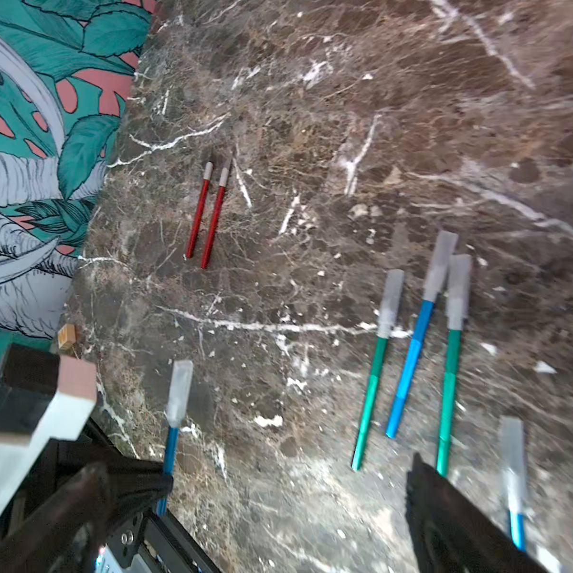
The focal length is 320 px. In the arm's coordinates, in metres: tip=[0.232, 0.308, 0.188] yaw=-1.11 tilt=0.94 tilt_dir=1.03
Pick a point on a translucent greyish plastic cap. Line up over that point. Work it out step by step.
Translucent greyish plastic cap: pixel (397, 275)
Going straight down, the gripper lands at: (399, 431)
Gap right in the image ≈ 0.011 m
Gap up in the image ≈ 0.104 m
Image right, in the arm's axes = (cos(yaw), sin(yaw)) = (cos(-1.11), sin(-1.11)) = (0.445, -0.896)
Image up, in the arm's axes = (-sin(yaw), cos(yaw)) = (0.896, 0.445)
Move = gap right * image right + gap up * image up = 0.011 * (0.445, -0.896) + 0.104 * (0.896, 0.445) = (0.098, 0.036) m
New position = tip + move = (0.232, 0.308) + (0.098, 0.036) = (0.330, 0.344) m
Length of the move = sqrt(0.098^2 + 0.036^2) = 0.104 m
Lined up before the move (within 0.02 m)? 0.104 >= 0.02, so no
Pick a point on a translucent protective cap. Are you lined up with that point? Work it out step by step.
Translucent protective cap: pixel (444, 247)
Going straight down, the gripper lands at: (399, 431)
Gap right in the image ≈ 0.046 m
Gap up in the image ≈ 0.117 m
Image right, in the arm's axes = (cos(yaw), sin(yaw)) = (cos(-1.11), sin(-1.11)) = (0.445, -0.896)
Image up, in the arm's axes = (-sin(yaw), cos(yaw)) = (0.896, 0.445)
Move = gap right * image right + gap up * image up = 0.046 * (0.445, -0.896) + 0.117 * (0.896, 0.445) = (0.125, 0.011) m
New position = tip + move = (0.232, 0.308) + (0.125, 0.011) = (0.357, 0.319) m
Length of the move = sqrt(0.125^2 + 0.011^2) = 0.125 m
Lined up (within 0.02 m)? 0.125 >= 0.02, so no
